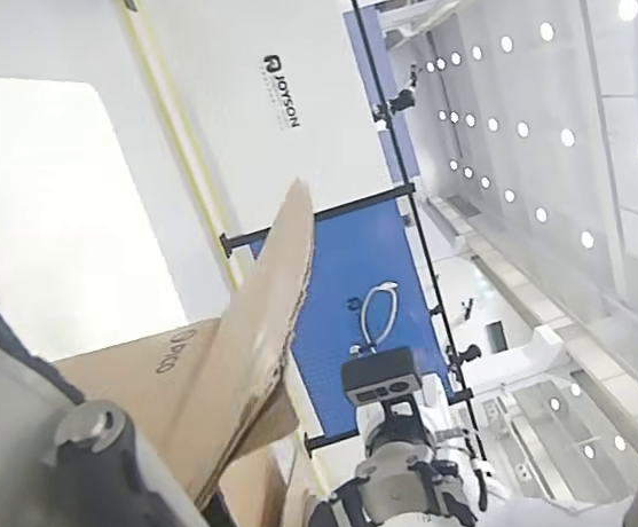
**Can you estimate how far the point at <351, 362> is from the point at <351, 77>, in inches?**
approx 106.3 in

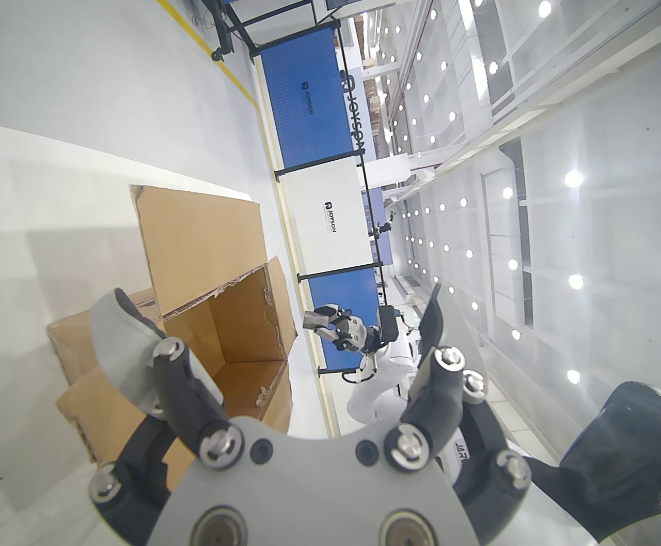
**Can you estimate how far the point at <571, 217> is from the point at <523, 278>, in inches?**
approx 56.4 in

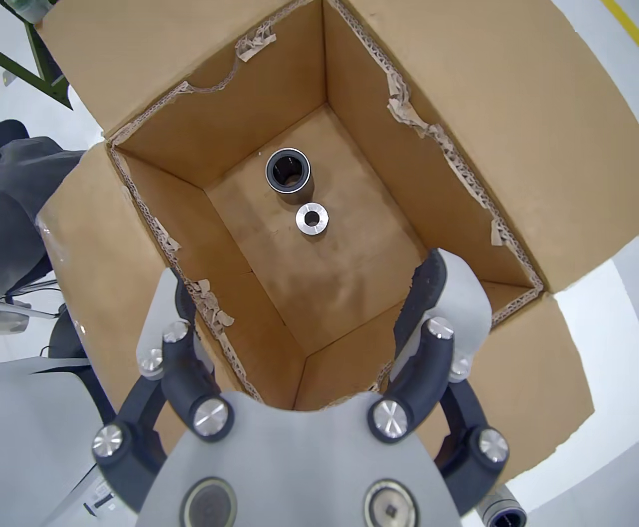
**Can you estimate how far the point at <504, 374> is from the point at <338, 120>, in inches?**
approx 13.2 in

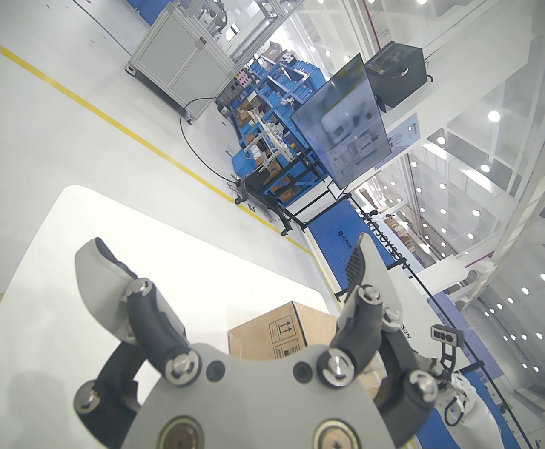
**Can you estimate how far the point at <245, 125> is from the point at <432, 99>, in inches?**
approx 131.0 in

